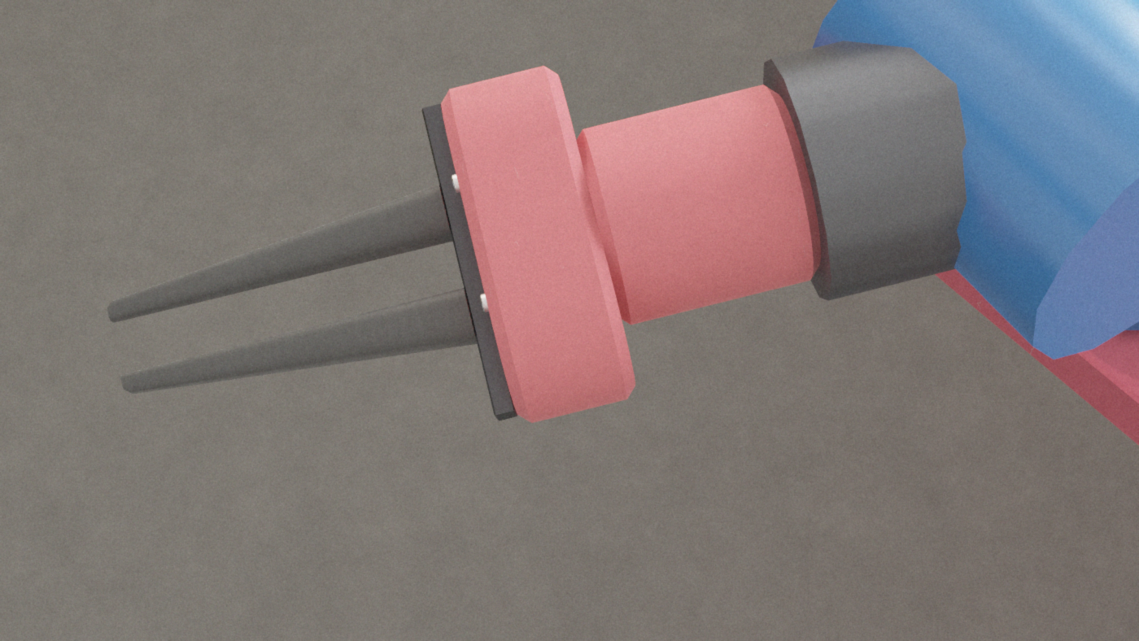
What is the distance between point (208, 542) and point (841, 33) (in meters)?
1.318

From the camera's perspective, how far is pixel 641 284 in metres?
0.477

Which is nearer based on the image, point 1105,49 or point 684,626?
point 1105,49

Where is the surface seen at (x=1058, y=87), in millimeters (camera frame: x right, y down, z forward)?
(124, -59, 451)

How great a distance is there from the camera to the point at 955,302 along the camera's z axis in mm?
1882

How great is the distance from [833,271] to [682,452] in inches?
51.19

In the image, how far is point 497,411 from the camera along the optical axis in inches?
19.04

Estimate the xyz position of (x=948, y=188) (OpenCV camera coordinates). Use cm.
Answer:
(9.9, -3.5, 46.6)

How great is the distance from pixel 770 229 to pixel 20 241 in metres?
1.584

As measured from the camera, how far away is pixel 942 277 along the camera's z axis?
0.893 metres

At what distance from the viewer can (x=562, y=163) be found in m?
0.474

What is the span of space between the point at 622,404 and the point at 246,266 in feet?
4.324

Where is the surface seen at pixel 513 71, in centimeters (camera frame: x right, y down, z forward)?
(-6.5, -29.0, 207.4)

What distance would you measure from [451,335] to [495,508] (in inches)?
49.39

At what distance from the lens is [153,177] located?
1.973 m

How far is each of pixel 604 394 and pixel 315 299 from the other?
1.423 m

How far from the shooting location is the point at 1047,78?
45.3cm

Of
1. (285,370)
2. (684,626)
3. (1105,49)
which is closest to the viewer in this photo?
(1105,49)

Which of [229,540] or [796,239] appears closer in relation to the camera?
[796,239]

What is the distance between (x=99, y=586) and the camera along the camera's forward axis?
1674mm

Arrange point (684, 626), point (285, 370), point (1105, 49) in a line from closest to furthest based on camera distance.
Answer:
point (1105, 49) → point (285, 370) → point (684, 626)

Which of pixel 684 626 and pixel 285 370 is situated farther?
pixel 684 626

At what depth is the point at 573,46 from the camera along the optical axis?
6.886 ft
